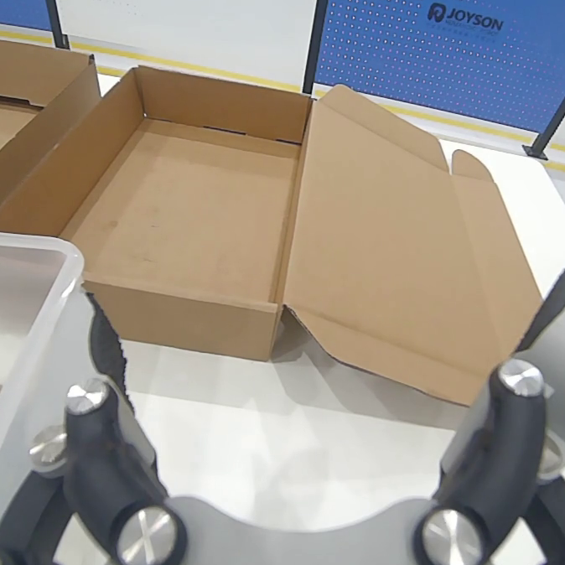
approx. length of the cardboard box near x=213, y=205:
48.2 cm.
